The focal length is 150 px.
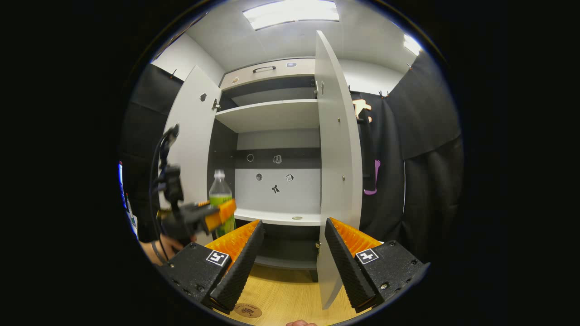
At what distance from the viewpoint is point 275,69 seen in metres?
0.510

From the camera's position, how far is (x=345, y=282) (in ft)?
0.233

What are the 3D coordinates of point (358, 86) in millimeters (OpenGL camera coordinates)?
(736, 1050, -1129)

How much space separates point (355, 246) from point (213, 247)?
0.354 ft

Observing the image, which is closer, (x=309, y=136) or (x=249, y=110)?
(x=249, y=110)

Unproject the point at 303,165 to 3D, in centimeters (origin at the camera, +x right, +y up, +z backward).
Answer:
(9.8, 7.7, -82.7)

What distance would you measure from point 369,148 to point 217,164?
1025mm

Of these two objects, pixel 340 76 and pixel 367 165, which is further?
pixel 367 165

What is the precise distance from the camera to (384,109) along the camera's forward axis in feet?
3.249

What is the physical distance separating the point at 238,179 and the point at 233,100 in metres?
0.548

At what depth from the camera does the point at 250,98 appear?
0.697 m

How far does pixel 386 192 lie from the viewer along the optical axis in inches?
38.22

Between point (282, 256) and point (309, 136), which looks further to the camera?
point (309, 136)

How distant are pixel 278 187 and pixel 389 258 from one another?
80.8 centimetres

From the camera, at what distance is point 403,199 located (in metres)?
0.920

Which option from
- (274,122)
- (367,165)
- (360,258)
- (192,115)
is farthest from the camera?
(367,165)

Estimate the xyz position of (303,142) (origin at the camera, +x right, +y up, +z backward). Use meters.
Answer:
(0.098, 0.225, -0.826)

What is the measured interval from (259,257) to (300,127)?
30.44 inches

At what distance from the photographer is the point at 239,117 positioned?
633 mm

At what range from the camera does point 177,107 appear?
14.59 inches

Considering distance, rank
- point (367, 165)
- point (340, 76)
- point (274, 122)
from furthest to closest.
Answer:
point (367, 165) → point (274, 122) → point (340, 76)

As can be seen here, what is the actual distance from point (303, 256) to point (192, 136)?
0.736m

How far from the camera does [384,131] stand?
0.996m
